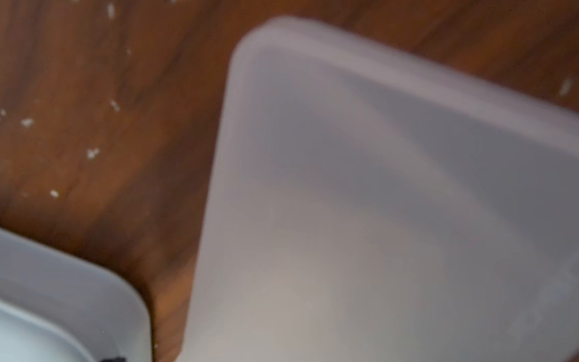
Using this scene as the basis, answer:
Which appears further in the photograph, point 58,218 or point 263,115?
point 58,218

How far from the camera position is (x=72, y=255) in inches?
5.07

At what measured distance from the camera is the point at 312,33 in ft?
0.243

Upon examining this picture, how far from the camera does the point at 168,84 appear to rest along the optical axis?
0.089 metres

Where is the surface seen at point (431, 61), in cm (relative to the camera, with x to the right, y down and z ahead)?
(2.9, -2.3, 7.3)

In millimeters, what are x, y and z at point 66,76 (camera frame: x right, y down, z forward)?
(-64, -28, 95)

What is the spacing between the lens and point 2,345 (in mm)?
102

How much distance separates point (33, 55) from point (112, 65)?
27 millimetres

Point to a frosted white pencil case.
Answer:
(402, 247)

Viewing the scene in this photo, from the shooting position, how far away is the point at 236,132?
8.5 cm

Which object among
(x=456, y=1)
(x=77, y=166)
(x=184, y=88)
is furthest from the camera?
(x=77, y=166)

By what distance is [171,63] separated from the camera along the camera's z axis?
0.086 metres

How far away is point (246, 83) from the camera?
0.260ft

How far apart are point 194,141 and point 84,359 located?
67mm

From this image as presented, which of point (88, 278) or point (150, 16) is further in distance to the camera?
point (88, 278)

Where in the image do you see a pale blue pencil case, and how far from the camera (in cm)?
[6,342], 10.1 cm

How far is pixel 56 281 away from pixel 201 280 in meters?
0.048

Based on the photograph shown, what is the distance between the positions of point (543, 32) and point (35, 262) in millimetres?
150

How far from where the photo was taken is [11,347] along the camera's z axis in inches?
3.97
